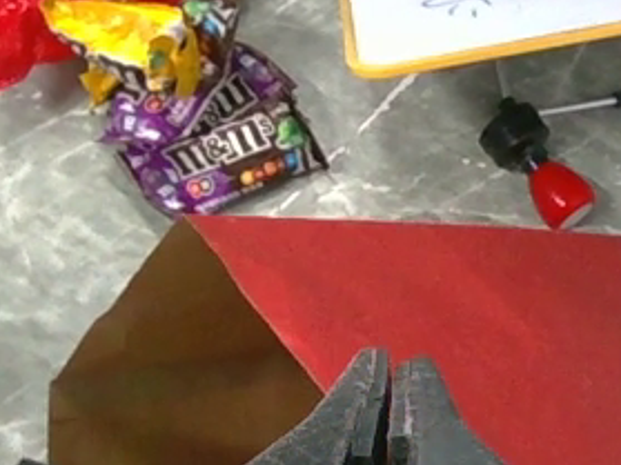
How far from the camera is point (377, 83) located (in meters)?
0.59

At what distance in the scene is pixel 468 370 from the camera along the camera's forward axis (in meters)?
0.30

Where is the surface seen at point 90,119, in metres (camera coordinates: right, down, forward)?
(-0.147, -0.076, 0.621)

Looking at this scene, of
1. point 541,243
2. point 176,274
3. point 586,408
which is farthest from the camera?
point 541,243

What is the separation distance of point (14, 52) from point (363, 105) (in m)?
0.22

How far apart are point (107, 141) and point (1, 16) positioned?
0.10 metres

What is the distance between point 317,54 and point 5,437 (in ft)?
1.03

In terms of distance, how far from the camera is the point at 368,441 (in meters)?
0.10

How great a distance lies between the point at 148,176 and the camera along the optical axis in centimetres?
56.3

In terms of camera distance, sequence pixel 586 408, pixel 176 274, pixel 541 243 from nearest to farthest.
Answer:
pixel 176 274 → pixel 586 408 → pixel 541 243

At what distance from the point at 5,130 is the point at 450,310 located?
0.41m

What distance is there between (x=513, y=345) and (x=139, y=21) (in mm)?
329

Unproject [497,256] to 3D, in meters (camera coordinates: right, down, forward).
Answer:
(0.081, 0.011, 0.371)

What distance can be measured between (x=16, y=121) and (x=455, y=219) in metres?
0.31

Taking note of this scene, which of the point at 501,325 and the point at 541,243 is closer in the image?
the point at 501,325

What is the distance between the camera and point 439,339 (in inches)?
12.20

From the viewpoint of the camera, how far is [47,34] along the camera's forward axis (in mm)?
589

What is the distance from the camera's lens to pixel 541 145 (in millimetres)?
544

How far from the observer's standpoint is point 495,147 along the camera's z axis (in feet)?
1.75

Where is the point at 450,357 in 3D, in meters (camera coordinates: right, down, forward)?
(0.049, 0.044, 0.303)

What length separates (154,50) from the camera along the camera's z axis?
1.707ft

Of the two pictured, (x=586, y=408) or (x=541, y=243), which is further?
(x=541, y=243)
